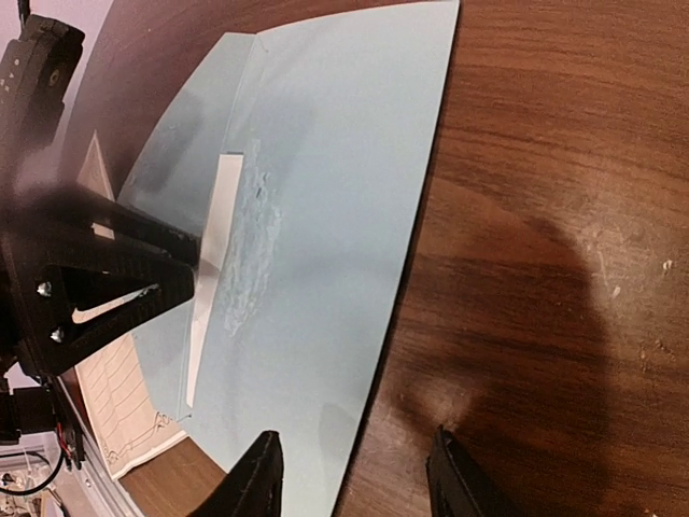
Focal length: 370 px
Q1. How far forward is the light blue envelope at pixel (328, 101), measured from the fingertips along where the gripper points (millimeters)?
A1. 84

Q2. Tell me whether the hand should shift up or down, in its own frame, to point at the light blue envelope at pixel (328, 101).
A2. up

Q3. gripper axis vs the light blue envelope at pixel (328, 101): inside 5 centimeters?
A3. Nope

